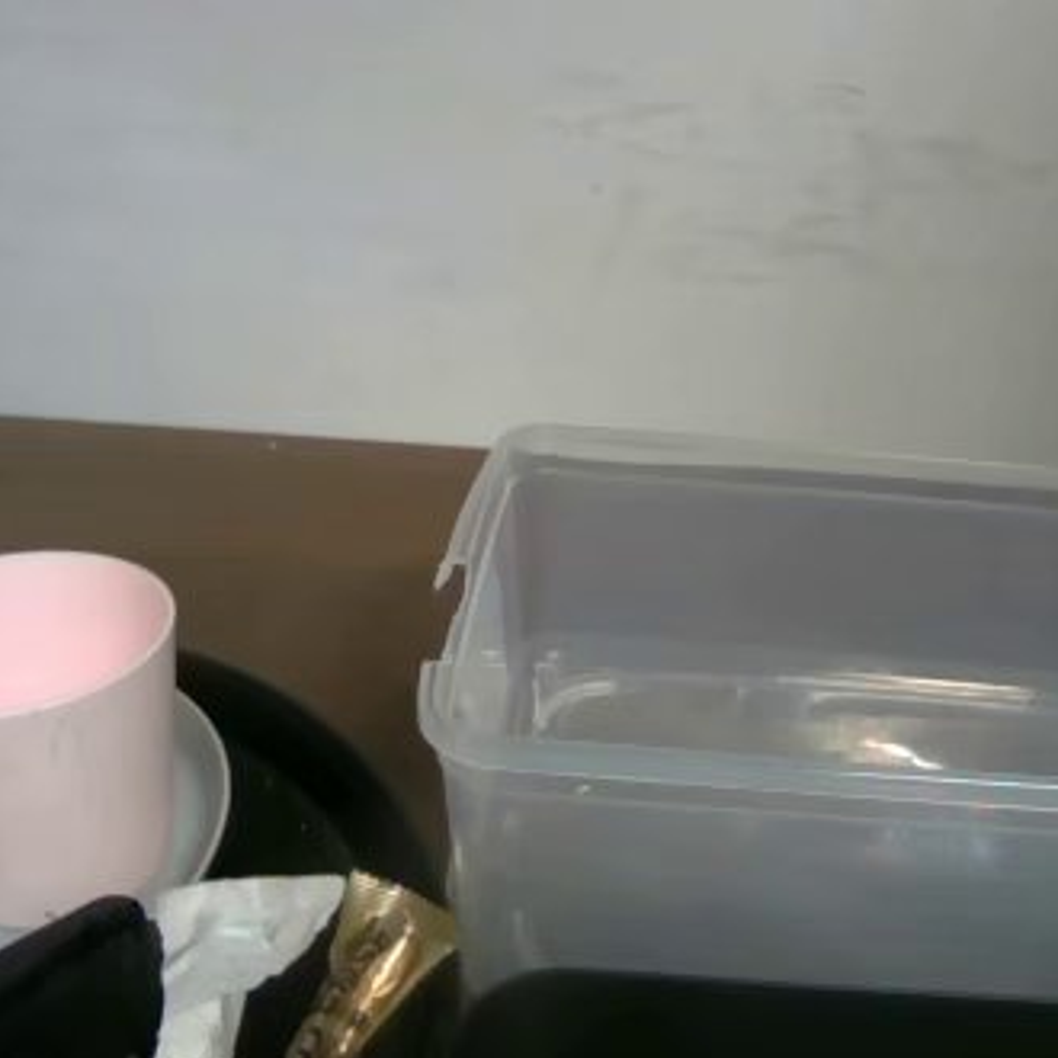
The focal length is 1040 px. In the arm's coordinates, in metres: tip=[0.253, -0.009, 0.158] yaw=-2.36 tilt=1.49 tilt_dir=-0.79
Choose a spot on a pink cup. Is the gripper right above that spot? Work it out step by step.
Pink cup: pixel (1, 668)
Where the gripper would land: below the image
Offset right in the image ≈ -0.179 m
Offset up in the image ≈ 0.176 m
Image right, in the arm's axes = (cos(yaw), sin(yaw)) = (cos(-2.36), sin(-2.36)) = (-0.710, -0.704)
Image up, in the arm's axes = (-sin(yaw), cos(yaw)) = (0.704, -0.710)
Move = offset right * image right + offset up * image up = -0.179 * (-0.710, -0.704) + 0.176 * (0.704, -0.710) = (0.251, 0.001) m
Goal = tip + move = (0.253, -0.009) + (0.251, 0.001) = (0.504, -0.008) m
Distance to move = sqrt(0.251^2 + 0.001^2) = 0.251 m
Lined up (within 0.02 m)? 0.251 >= 0.02, so no
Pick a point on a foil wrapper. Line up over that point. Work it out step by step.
Foil wrapper: pixel (399, 934)
Where the gripper would land: below the image
Offset right in the image ≈ -0.051 m
Offset up in the image ≈ 0.107 m
Image right, in the arm's axes = (cos(yaw), sin(yaw)) = (cos(-2.36), sin(-2.36)) = (-0.710, -0.704)
Image up, in the arm's axes = (-sin(yaw), cos(yaw)) = (0.704, -0.710)
Move = offset right * image right + offset up * image up = -0.051 * (-0.710, -0.704) + 0.107 * (0.704, -0.710) = (0.112, -0.040) m
Goal = tip + move = (0.253, -0.009) + (0.112, -0.040) = (0.365, -0.049) m
Distance to move = sqrt(0.112^2 + (-0.040)^2) = 0.119 m
Lined up before moving (within 0.02 m)? 0.119 >= 0.02, so no
